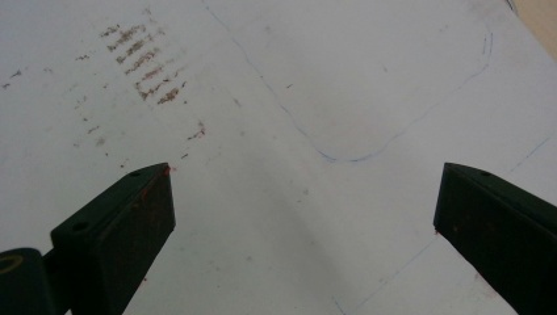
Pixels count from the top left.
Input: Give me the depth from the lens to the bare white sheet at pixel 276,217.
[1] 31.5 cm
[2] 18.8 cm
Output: 2
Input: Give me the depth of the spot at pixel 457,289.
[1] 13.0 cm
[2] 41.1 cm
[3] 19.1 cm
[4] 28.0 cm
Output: 3
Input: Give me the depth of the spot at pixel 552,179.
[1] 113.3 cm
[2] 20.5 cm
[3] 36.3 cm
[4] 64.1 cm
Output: 2
